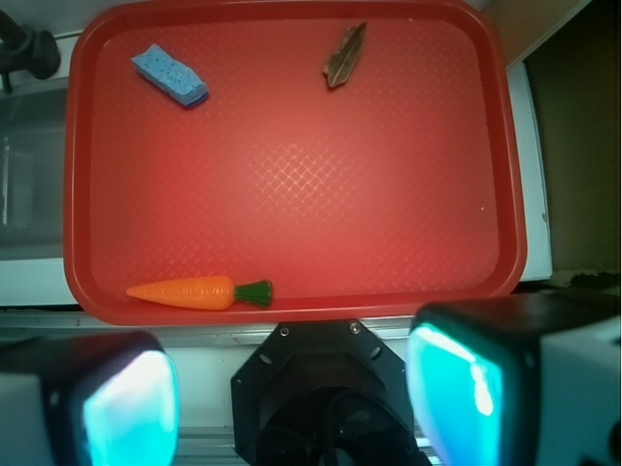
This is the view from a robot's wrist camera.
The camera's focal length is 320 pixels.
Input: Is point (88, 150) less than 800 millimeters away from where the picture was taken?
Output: Yes.
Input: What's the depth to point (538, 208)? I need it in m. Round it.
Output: 0.33
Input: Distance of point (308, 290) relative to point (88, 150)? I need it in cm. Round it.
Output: 26
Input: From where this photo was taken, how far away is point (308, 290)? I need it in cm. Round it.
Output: 30
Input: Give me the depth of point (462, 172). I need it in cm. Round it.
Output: 31
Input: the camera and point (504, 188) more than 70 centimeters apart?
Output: No.
